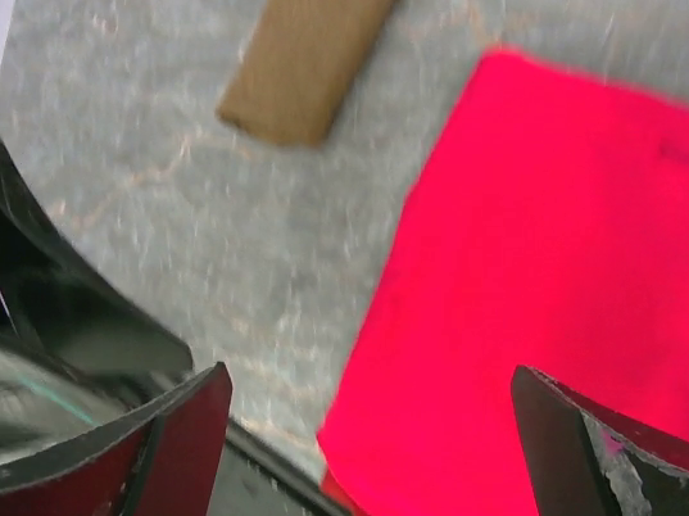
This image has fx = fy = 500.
Operator: Tell me the distance from the viewpoint to the red cloth at (592,238). I need it in centimeters.
Robot: 23.9
Operator: how far sideways is the red cloth at (592,238) from the tool tip
I need it in centimeters. Use signs: + is right.
Robot: +10.5
